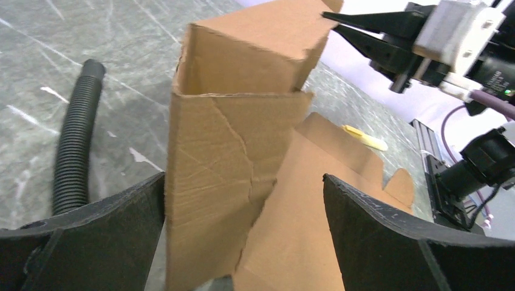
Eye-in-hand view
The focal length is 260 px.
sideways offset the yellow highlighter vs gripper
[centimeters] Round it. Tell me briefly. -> Close to 23 cm right.
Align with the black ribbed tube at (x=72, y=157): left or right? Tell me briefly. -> Left, as far as I can tell.
